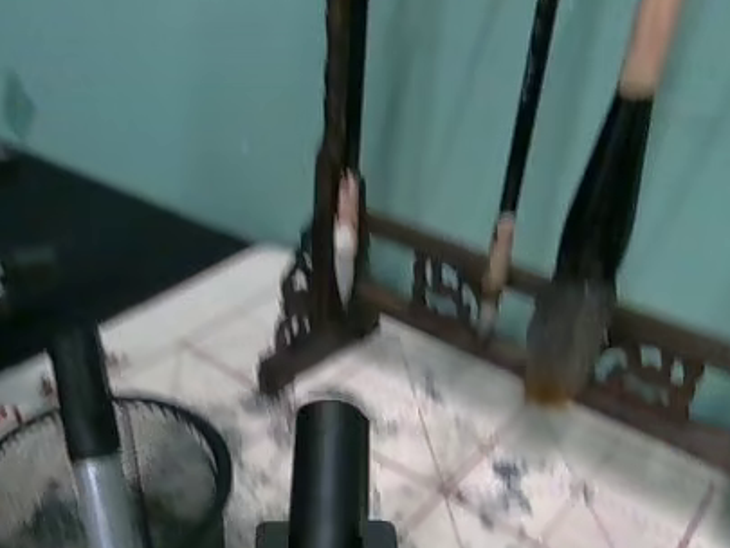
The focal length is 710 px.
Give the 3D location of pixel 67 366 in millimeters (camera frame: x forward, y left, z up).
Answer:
(224, 98, -31)

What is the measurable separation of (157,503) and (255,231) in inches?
13.45

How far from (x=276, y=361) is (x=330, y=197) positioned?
97mm

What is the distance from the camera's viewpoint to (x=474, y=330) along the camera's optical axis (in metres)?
0.358

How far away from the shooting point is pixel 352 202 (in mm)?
353

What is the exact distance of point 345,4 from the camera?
32.7 cm

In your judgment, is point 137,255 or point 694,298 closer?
point 694,298

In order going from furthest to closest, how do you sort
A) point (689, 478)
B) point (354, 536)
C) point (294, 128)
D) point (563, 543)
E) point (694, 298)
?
point (294, 128)
point (694, 298)
point (689, 478)
point (563, 543)
point (354, 536)

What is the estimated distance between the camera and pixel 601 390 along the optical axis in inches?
12.70

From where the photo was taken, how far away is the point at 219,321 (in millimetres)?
464

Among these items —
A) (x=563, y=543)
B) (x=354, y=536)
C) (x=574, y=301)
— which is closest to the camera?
(x=354, y=536)

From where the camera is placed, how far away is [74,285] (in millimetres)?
499

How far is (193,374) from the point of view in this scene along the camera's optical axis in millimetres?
414

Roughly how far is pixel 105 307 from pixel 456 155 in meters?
0.254

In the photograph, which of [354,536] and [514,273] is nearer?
[354,536]

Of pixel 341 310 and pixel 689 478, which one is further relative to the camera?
pixel 341 310

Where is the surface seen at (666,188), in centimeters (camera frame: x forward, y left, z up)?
(38.2, -15.3, 4.3)

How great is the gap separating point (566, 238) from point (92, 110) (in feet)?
1.647

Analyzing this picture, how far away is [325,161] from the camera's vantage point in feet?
1.209

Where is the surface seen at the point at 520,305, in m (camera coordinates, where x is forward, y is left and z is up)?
(0.368, -0.077, -0.016)

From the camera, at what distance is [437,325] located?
14.49 inches

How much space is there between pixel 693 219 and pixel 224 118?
33.8 centimetres

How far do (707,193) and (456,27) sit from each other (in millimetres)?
160
